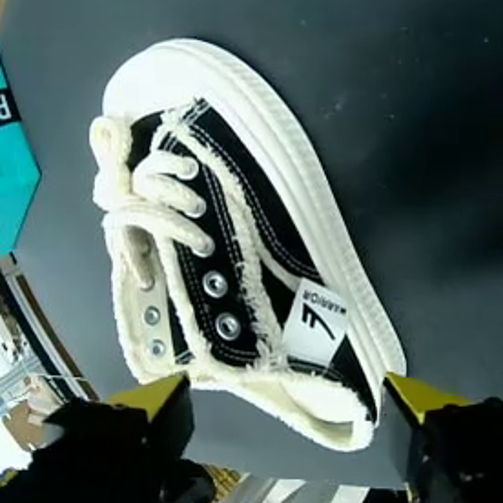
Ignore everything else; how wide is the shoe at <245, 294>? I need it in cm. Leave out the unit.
12.6
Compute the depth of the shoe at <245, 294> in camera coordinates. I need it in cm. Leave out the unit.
16.2
